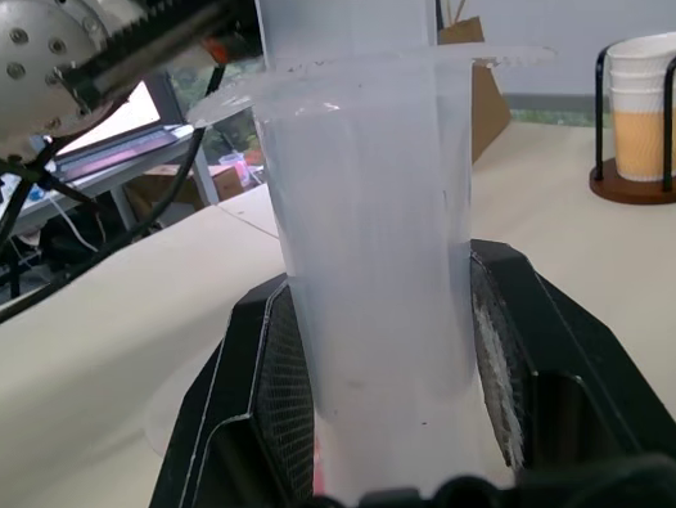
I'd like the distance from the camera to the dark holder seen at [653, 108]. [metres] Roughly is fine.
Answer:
0.41m
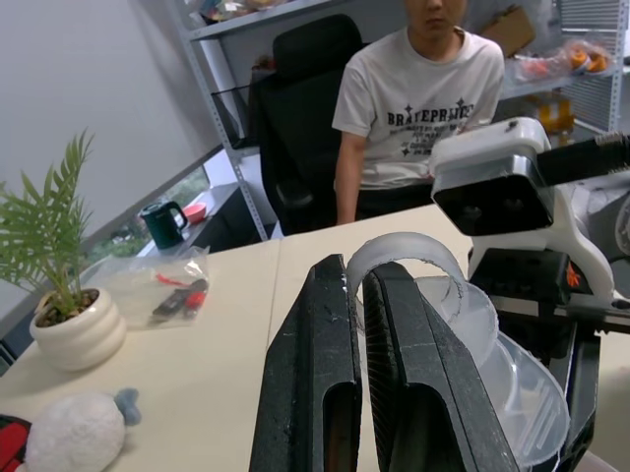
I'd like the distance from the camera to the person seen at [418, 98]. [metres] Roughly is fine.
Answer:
1.02m
